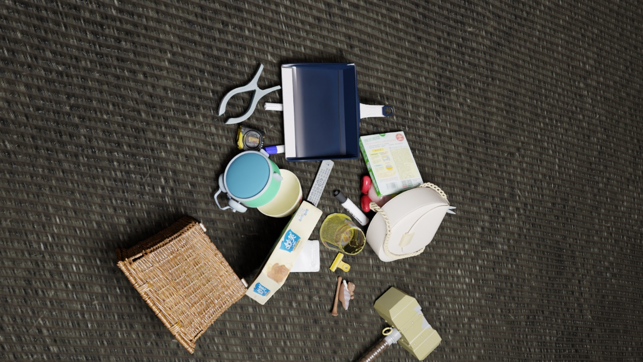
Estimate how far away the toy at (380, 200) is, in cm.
123.1
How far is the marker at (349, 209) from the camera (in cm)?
121.6
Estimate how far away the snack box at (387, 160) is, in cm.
120.3
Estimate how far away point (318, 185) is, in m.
1.18
